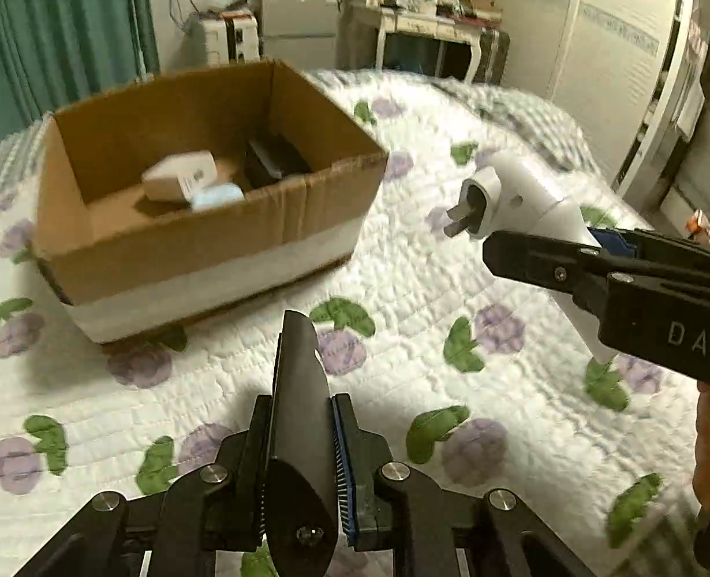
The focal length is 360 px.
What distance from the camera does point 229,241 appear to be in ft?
0.59

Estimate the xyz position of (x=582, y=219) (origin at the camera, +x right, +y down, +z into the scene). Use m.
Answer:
(0.096, -0.030, 0.126)

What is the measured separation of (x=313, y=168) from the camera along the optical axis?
0.30m

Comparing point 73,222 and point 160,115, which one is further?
point 160,115

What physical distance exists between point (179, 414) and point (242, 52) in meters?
1.74

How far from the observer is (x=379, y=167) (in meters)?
0.21

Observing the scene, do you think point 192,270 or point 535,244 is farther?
point 192,270

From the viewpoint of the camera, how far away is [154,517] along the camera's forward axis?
0.06m

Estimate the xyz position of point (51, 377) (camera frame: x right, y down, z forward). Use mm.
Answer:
(-207, 58, 173)

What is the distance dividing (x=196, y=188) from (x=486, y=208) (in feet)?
0.78

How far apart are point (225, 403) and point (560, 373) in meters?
0.24

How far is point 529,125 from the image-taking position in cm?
37.2

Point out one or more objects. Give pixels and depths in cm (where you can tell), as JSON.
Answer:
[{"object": "black remote control", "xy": [296, 410]}, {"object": "open cardboard box", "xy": [210, 261], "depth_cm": 18.4}]

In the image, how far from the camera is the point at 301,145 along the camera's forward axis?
0.996 ft

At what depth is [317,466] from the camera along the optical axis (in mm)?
76

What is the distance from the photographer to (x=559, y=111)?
0.41m

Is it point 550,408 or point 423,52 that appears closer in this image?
point 550,408

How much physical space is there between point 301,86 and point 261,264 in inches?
6.66
